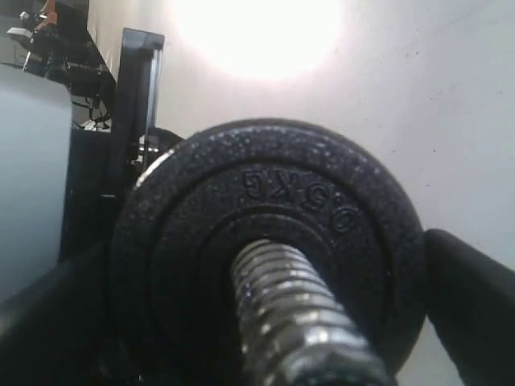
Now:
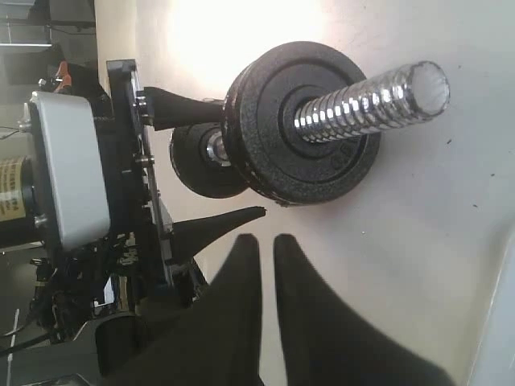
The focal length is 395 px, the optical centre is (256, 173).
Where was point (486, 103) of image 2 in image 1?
out of view
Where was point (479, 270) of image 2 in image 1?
out of view
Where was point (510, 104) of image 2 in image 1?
out of view
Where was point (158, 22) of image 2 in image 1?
out of view
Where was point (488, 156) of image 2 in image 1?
out of view
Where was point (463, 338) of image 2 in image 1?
out of view
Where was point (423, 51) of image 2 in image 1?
out of view
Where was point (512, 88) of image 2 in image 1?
out of view
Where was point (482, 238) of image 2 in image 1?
out of view
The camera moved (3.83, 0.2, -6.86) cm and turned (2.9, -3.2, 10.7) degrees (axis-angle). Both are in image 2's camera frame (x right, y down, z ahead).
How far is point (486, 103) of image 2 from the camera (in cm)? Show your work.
In image 1: out of view, so can't triangulate
Depth ≈ 17.2 cm
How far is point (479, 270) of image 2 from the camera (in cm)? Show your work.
In image 1: out of view, so can't triangulate
Depth ≈ 17.7 cm
